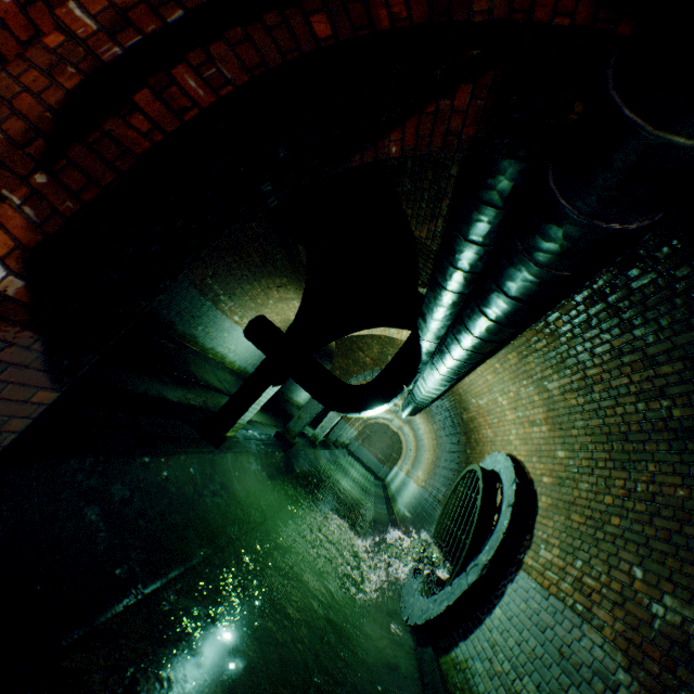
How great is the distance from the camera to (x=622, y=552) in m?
3.24

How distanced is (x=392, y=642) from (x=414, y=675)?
0.71 metres

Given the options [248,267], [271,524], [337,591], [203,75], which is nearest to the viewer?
[203,75]

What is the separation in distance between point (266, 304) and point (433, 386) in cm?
913

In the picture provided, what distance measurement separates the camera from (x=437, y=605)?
5164 millimetres

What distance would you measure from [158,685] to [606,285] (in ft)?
16.1

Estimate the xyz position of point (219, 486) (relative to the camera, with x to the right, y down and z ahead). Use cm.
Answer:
(-202, 220, 549)

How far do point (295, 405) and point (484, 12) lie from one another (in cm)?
2797

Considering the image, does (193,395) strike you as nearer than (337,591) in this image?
No

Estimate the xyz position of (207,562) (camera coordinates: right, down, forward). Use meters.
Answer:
(-1.65, 2.54, 4.10)

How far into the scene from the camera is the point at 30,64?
1412 mm

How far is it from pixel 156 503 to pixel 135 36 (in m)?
4.11

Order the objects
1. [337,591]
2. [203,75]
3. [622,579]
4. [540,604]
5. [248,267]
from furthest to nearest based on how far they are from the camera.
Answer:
[248,267] → [337,591] → [540,604] → [622,579] → [203,75]

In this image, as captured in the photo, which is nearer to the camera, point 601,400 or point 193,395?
point 601,400

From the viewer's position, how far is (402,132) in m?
2.00

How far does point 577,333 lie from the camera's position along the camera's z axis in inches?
155

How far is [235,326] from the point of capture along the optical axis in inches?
544

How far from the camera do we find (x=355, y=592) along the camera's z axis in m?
6.21

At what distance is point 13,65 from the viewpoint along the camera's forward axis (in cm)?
142

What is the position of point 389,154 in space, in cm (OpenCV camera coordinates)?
(26, -119, 214)

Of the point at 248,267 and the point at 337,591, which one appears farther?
the point at 248,267

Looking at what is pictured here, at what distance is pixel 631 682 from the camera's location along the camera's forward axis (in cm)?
248

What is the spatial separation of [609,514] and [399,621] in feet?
13.4
